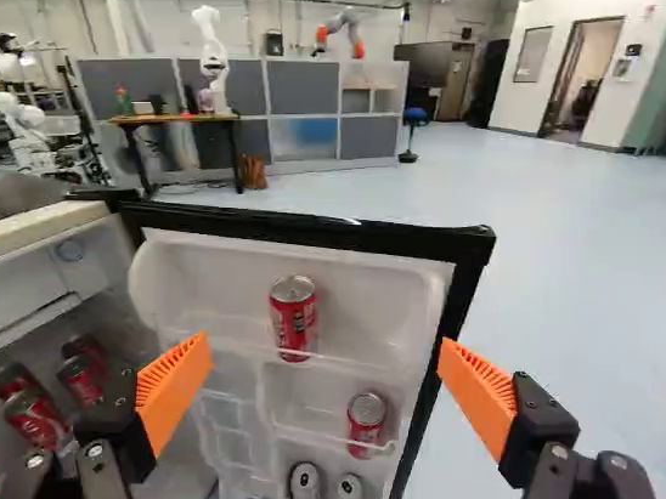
distance from camera to the fridge at (24,236) in inches? A rough figure will do. Don't use digits.
Twelve inches.
distance from camera to point (372,420) in inches? A rough figure will do. Don't use digits.
Sixteen inches.
distance from camera to point (18,481) in inches? A rough figure will do. Don't use digits.
Three inches.
distance from camera to point (96,43) in inches? A rough figure will do. Don't use digits.
Two hundred thirty-four inches.
distance from camera to the red can at (293,317) in inches? A rough figure will do. Don't use digits.
Thirteen inches.
